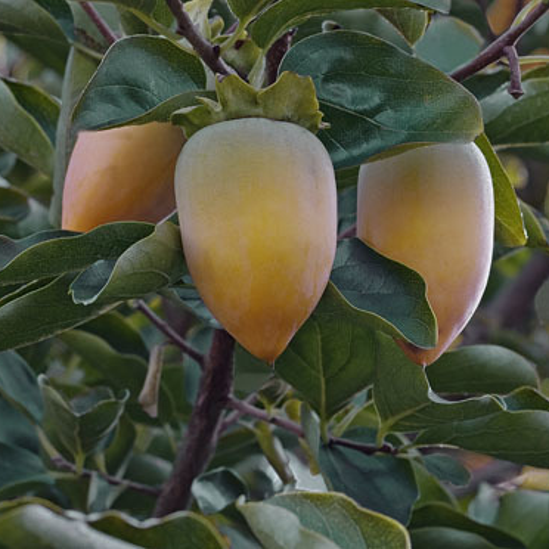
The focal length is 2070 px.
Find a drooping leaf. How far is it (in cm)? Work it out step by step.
Position in the image: (380, 96)
Endpoints: (282, 61), (480, 132)
Apparent size = sqrt((480 - 282)^2 + (132 - 61)^2) = 210 px
Physical size: about 7.1 cm
Depth = focal length * physical size / apparent size = 2070 * 7.1 / 210 = 70.0 cm
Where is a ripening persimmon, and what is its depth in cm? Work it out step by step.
Position in the image: (257, 226)
Endpoints: (230, 78), (269, 362)
Apparent size = sqrt((269 - 230)^2 + (362 - 78)^2) = 287 px
Physical size: about 9.1 cm
Depth = focal length * physical size / apparent size = 2070 * 9.1 / 287 = 65.6 cm
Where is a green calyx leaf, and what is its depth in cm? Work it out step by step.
Position in the image: (256, 104)
Endpoints: (174, 112), (316, 99)
Apparent size = sqrt((316 - 174)^2 + (112 - 99)^2) = 143 px
Physical size: about 4.7 cm
Depth = focal length * physical size / apparent size = 2070 * 4.7 / 143 = 68.0 cm
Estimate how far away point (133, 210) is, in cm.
71.7
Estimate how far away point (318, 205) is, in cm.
66.4
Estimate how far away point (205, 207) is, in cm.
65.8
